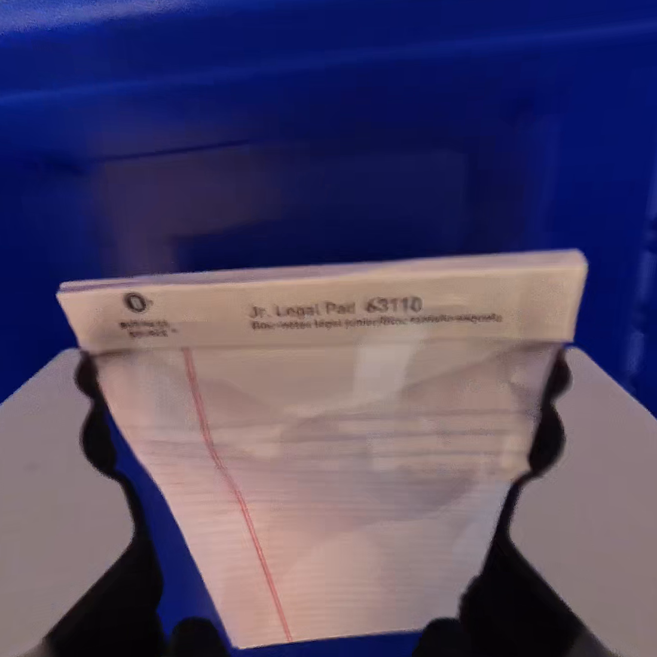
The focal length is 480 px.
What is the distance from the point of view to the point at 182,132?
0.145m

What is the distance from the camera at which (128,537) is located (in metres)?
0.067

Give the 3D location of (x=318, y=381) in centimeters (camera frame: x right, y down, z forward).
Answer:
(-0.3, 1.5, 12.2)

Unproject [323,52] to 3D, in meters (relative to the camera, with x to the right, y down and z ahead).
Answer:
(-0.001, -0.050, 0.095)

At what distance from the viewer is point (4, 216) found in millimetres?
156

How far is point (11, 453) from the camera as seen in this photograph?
0.082m

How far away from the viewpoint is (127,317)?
0.114 metres

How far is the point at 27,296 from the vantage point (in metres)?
0.160

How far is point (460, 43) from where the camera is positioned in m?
0.100

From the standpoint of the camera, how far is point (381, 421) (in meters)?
0.127

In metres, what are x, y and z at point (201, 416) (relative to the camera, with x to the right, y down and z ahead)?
(-0.025, 0.018, 0.092)

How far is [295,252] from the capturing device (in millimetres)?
184

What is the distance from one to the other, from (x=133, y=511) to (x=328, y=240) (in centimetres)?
13.0
